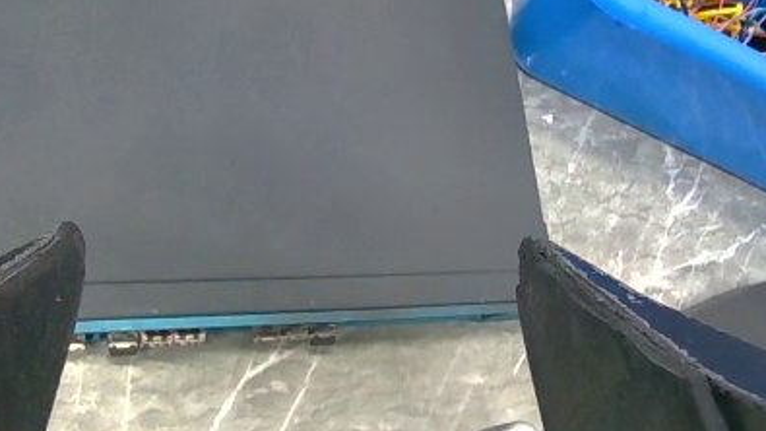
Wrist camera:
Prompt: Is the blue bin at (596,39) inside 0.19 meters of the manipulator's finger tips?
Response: No

